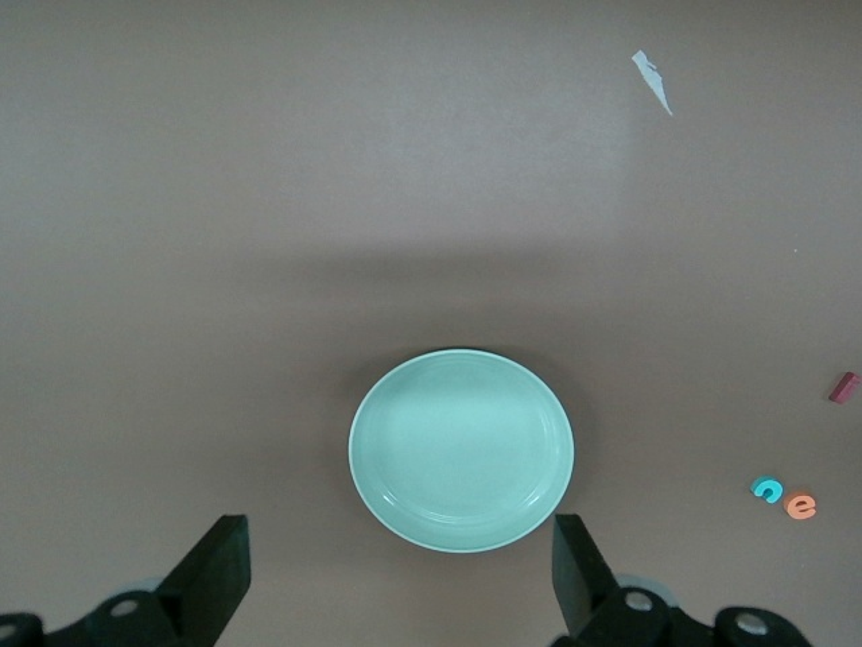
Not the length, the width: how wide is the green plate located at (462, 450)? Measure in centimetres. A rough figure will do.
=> 20 centimetres
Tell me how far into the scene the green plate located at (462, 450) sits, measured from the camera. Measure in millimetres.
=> 476 millimetres
